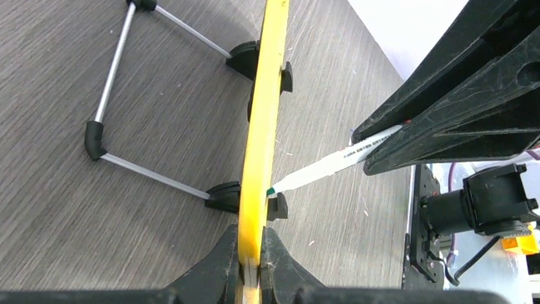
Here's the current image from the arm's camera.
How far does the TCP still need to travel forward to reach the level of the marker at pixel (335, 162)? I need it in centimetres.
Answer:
4.7 cm.
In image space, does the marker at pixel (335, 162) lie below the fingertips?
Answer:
No.
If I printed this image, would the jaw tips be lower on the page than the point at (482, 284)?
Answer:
No.
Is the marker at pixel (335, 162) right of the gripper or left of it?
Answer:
Right.
